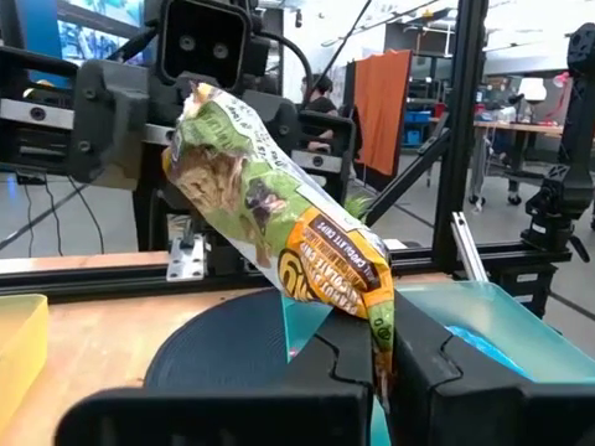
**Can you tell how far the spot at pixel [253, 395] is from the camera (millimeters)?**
Maybe 35 mm.

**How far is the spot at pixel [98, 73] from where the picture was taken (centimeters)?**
About 19.9 cm.

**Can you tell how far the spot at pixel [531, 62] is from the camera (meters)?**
Depth: 4.779 m.

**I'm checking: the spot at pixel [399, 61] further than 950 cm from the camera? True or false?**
False.

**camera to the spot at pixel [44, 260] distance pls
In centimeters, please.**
66.7 cm from the camera.

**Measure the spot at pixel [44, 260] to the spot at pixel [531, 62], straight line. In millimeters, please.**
I'd say 5675 mm.

